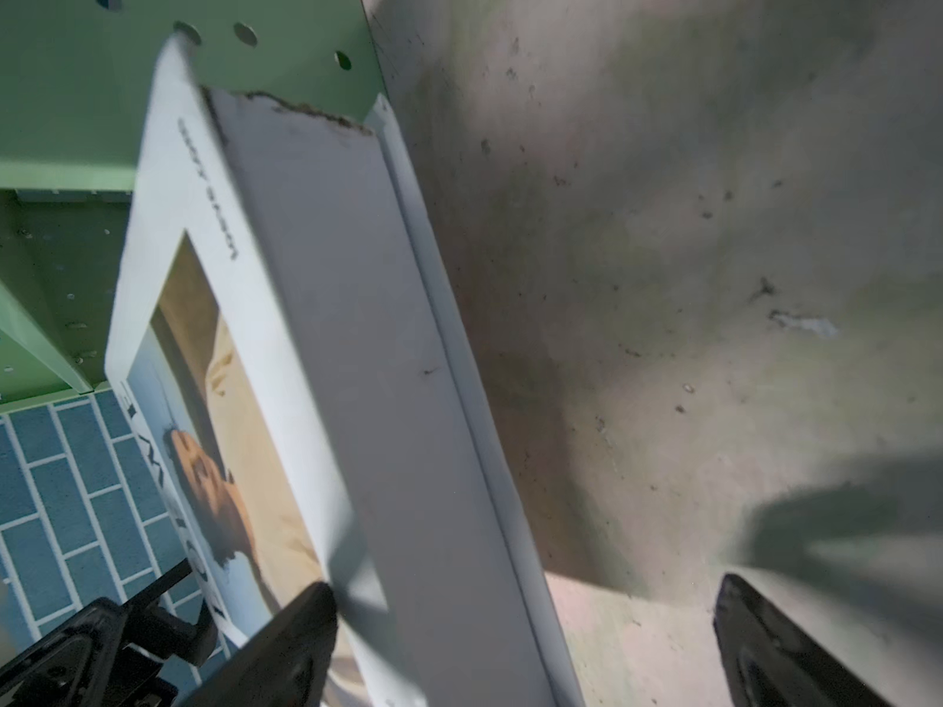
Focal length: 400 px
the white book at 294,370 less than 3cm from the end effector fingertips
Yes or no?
no
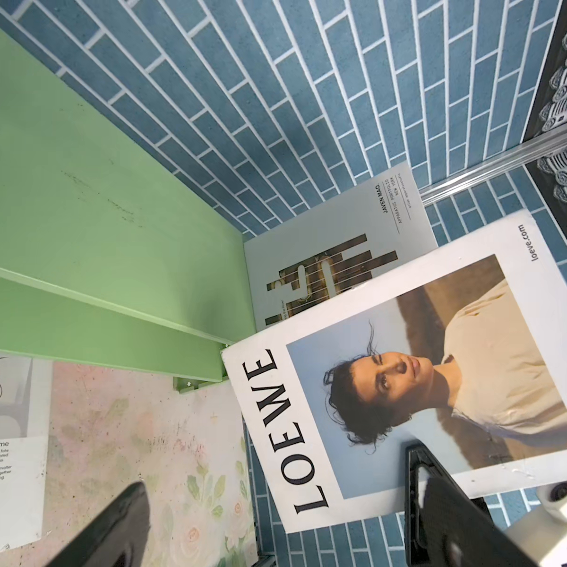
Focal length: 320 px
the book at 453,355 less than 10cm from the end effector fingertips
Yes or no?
no
